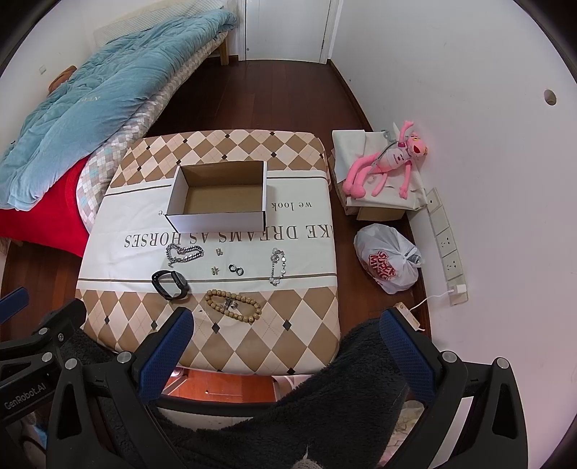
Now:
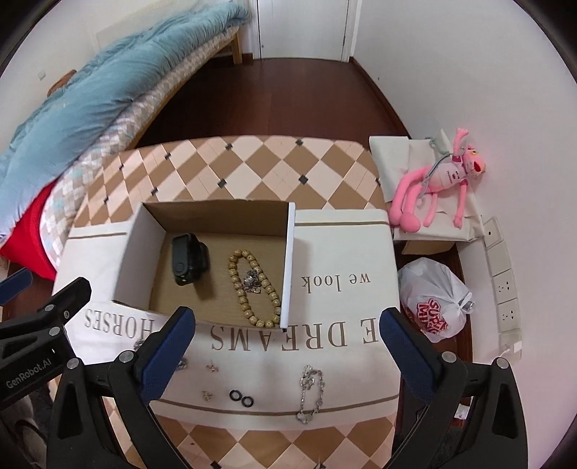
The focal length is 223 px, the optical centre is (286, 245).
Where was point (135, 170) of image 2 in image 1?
[160, 149]
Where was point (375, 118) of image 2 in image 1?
[345, 116]
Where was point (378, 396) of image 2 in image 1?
[321, 271]
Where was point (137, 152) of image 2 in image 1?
[160, 138]
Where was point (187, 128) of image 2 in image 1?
[182, 124]
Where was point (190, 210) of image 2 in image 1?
[207, 169]
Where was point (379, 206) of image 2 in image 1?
[320, 168]
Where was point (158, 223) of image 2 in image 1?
[185, 180]
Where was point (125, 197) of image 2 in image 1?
[156, 166]
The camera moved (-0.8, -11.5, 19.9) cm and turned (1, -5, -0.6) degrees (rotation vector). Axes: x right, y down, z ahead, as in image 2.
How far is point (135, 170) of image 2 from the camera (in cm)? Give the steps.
Same point in image 1: (160, 149)
Lens distortion: too large to triangulate
Estimated depth ~ 33.6 cm
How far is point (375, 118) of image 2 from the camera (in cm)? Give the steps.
Same point in image 1: (345, 116)
Lens distortion: too large to triangulate
Estimated depth ~ 113.3 cm
